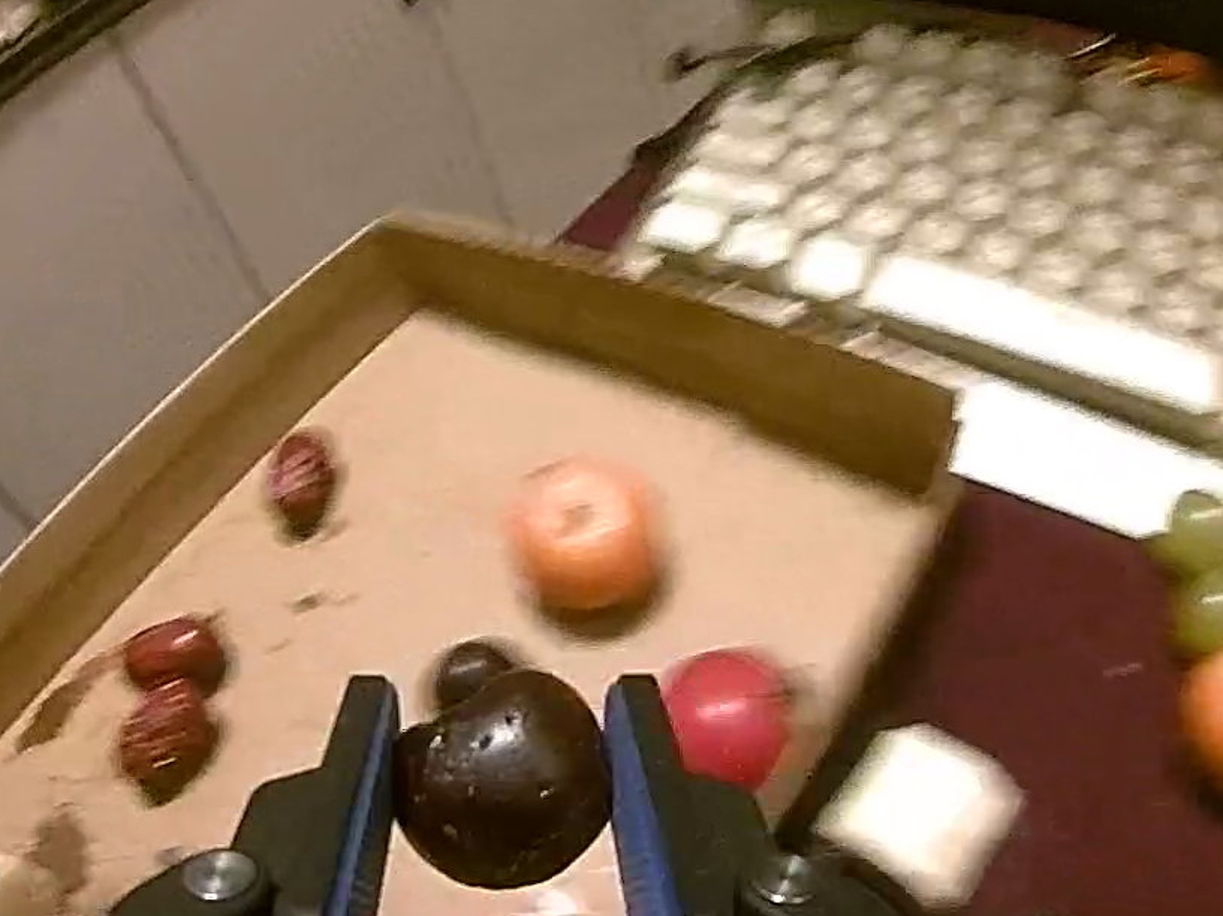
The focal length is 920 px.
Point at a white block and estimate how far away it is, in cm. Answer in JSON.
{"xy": [915, 802], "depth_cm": 15.1}
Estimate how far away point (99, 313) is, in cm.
90.9
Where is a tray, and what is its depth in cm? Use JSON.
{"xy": [651, 330], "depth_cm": 25.2}
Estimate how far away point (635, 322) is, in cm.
25.4
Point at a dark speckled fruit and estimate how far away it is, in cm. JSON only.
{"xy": [505, 795], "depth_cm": 10.2}
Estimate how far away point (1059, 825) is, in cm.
15.7
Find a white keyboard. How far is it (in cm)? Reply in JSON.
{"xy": [1178, 237], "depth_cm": 20.3}
